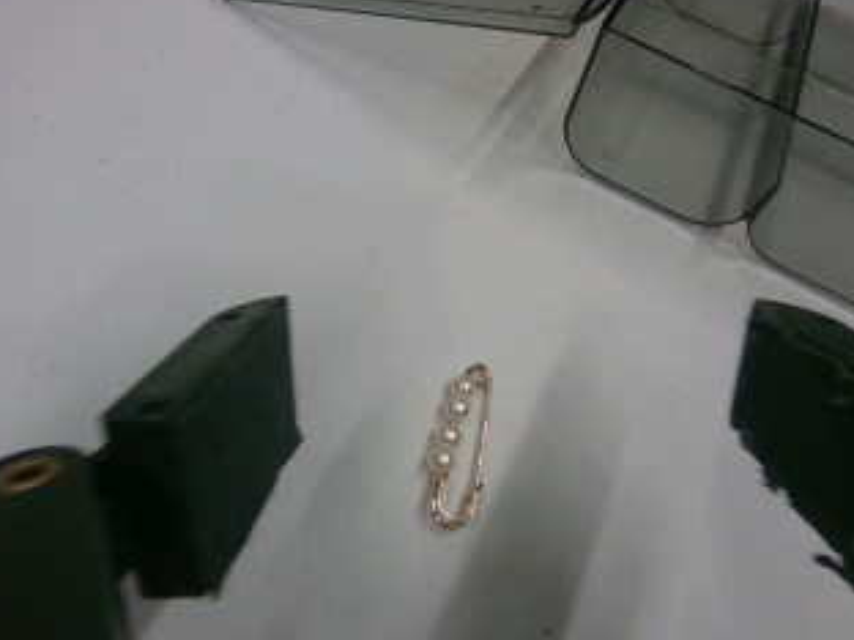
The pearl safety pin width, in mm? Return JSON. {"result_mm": 12}
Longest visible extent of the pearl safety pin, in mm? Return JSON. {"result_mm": 35}
